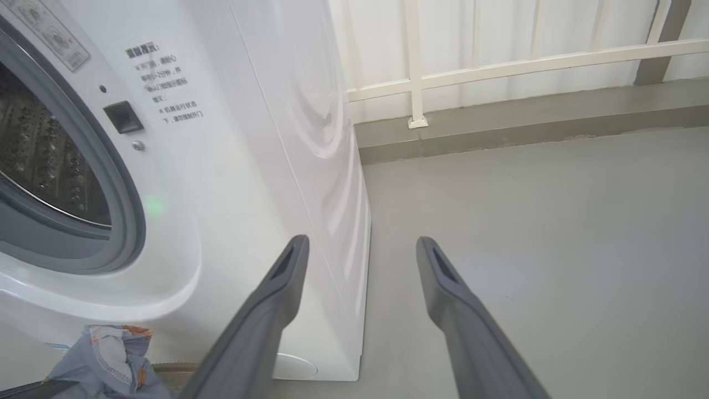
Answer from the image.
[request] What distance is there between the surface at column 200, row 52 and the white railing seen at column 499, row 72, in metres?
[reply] Just about 0.950 m.
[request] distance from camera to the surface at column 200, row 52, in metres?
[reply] Looks like 0.152 m.
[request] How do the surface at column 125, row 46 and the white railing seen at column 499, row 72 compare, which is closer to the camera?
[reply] It looks like the surface at column 125, row 46 is nearer.
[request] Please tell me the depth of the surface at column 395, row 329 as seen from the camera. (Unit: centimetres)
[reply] Estimated at 50.3 cm.
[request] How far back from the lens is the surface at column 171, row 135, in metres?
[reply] Somewhere near 0.182 m.
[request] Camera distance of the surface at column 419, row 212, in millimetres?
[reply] Maybe 754 mm.
